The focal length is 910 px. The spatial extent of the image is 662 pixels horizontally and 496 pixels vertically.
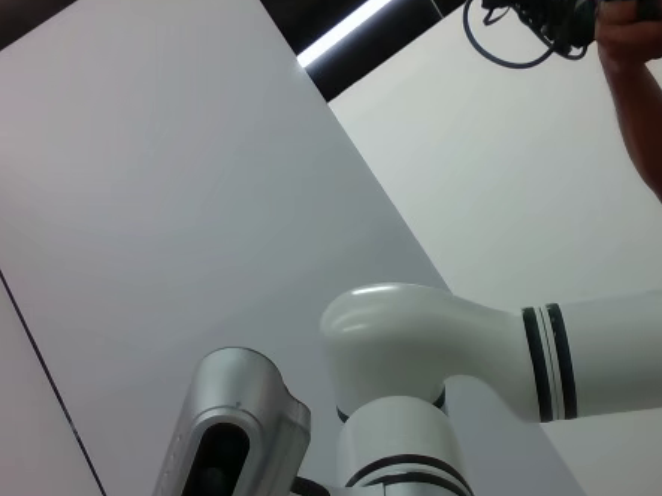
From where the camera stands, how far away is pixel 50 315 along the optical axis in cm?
95.3

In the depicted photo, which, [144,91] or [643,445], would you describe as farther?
[643,445]

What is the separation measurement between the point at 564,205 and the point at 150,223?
1485 mm

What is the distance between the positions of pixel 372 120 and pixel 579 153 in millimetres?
558

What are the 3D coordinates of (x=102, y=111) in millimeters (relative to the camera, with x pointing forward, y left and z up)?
(1020, 253, 151)

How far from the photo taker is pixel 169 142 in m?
0.992

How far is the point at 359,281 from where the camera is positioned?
903mm

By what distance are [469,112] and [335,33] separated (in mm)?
1091

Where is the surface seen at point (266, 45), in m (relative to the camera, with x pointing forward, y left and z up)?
(1.012, 0.070, 0.222)

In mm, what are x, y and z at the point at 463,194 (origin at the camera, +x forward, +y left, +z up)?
(2324, -338, 135)

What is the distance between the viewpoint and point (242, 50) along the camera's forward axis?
1014 millimetres

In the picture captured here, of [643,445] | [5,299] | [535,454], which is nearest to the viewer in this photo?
[535,454]

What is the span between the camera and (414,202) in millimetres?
2354

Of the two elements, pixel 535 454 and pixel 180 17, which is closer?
pixel 535 454

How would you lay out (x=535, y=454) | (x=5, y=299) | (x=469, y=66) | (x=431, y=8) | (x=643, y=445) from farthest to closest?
(x=431, y=8), (x=469, y=66), (x=643, y=445), (x=5, y=299), (x=535, y=454)

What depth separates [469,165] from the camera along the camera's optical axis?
235.4 centimetres

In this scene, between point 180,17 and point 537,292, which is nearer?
point 180,17

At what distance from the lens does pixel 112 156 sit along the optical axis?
1.000 metres

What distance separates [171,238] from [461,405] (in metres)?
0.347

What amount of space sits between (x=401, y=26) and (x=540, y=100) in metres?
1.144

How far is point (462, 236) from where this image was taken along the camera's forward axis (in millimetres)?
2278

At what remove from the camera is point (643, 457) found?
1.957 m

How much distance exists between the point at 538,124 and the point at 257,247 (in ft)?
5.132
